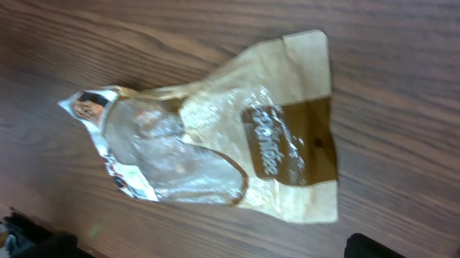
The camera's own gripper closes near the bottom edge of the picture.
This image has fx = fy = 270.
Is the gripper's aim off the brown label at (x=289, y=140) by no more than 0.03m?
Answer:
nope
How far forward until the jaws are level with the brown label at (x=289, y=140) in m?
Answer:
0.110
